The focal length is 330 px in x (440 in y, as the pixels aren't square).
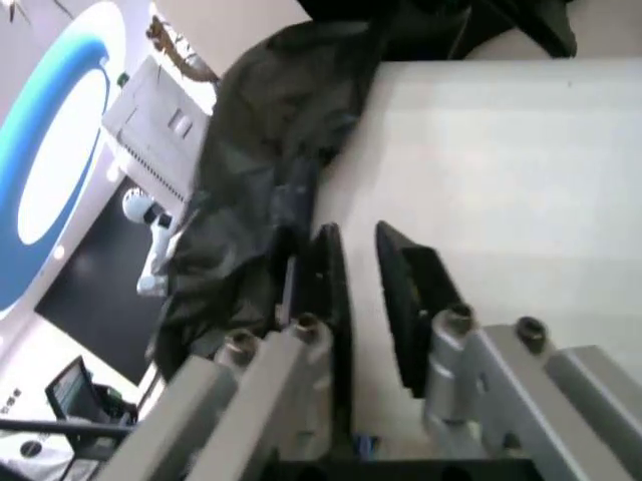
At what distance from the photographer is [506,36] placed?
35.9 cm

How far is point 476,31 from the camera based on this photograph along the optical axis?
0.362m
